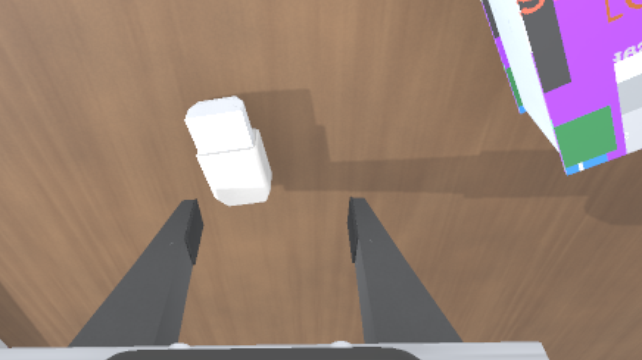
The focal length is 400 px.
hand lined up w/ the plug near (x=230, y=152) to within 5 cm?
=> yes
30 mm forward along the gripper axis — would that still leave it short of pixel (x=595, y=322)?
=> no
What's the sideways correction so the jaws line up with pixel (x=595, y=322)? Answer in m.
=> 0.179 m right
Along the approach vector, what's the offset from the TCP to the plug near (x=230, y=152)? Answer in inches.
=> 0.2 in
